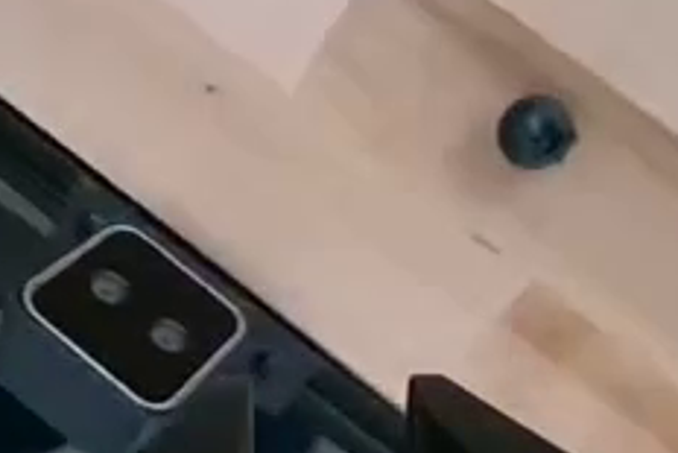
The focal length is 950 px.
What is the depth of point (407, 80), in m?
0.201
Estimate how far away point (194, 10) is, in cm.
21.6
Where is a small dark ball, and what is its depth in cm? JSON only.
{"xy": [539, 124], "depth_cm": 18.9}
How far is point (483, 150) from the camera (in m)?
0.200
